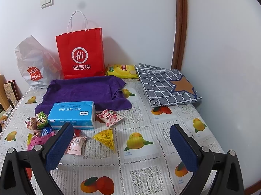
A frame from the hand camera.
Prompt: Any idea how far the folded checked cloth located at (165, 84) is from the yellow chip bag located at (121, 71)? Tell me briefly.
Response: Best guess: 24.1 cm.

Prompt: Find the distance between the folded checked cloth located at (165, 84) and the camera. Tell me briefly.
Response: Somewhere near 52.7 cm.

Prompt: Does a 3 cm opening suffice to grasp the pink strawberry packet located at (110, 117) across its width? Answer yes or no.
Response: No.

Prompt: Estimate the distance between the camera and the pink strawberry packet located at (110, 117). Tell me briefly.
Response: That's 36.0 cm.

Prompt: How far off is the yellow chip bag located at (121, 71) from whoever took this picture? Tell me briefly.
Response: About 60.0 cm from the camera.

